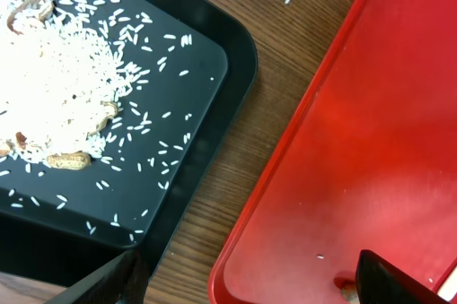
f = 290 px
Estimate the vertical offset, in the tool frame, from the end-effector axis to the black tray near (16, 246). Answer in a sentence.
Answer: For the arm to point straight at the black tray near (16, 246), its up/down shift in the end effector's frame is 5.4cm down.
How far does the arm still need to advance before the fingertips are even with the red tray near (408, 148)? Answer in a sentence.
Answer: The axial distance from the jaws to the red tray near (408, 148) is 16.5cm.
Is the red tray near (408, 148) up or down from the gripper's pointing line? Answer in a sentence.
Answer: In the gripper frame, pointing straight at the red tray near (408, 148) requires the gripper to move down.
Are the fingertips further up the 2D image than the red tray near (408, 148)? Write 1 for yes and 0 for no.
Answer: 0.
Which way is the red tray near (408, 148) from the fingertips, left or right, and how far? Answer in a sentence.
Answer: The off-center distance of the red tray near (408, 148) from the gripper centerline is 13.8cm right.
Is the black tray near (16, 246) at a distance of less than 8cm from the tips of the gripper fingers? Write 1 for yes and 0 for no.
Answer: 0
